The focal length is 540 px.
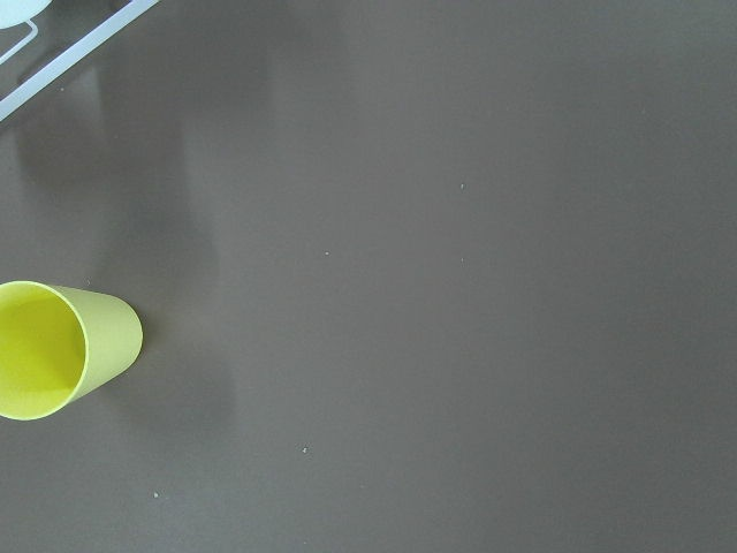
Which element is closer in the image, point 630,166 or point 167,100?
point 630,166

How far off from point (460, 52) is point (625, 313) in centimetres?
20.3

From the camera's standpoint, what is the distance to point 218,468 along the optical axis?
0.366 metres

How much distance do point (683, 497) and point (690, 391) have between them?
69 millimetres

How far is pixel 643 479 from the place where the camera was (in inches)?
13.61

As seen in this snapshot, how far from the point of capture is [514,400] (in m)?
0.352

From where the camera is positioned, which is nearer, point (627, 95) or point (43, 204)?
point (627, 95)

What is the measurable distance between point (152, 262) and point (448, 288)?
20.3cm

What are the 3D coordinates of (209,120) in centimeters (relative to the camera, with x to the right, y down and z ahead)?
(-11.0, -10.9, 36.7)

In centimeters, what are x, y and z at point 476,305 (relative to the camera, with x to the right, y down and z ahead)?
(7.1, 1.7, 35.4)

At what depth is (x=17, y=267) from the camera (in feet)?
1.237

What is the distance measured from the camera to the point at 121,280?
1.218 ft

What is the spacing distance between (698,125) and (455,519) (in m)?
0.301

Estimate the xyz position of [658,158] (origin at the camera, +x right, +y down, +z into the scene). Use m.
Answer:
(0.187, -0.078, 0.346)

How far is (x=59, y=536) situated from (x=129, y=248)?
0.685 feet

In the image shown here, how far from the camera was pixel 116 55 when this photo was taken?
1.221 feet

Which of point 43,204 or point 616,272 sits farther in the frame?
point 43,204

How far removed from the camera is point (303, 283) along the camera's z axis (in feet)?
1.188

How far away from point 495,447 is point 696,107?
10.06 inches

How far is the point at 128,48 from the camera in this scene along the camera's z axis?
37.1 centimetres

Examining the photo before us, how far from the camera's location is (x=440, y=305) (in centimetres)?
35.5
